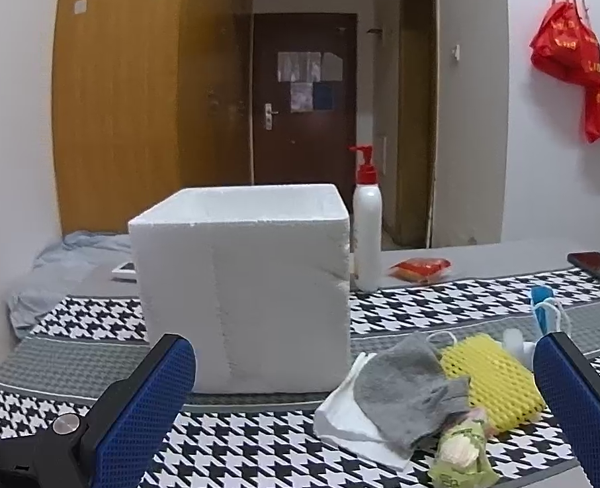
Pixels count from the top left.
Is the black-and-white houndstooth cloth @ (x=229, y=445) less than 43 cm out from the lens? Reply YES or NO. YES
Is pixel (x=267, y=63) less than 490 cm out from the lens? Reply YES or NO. YES
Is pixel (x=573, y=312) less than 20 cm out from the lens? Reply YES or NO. NO
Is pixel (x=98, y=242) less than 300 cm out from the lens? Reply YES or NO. YES
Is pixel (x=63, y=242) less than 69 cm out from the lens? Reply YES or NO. NO
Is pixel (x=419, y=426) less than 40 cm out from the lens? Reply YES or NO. YES
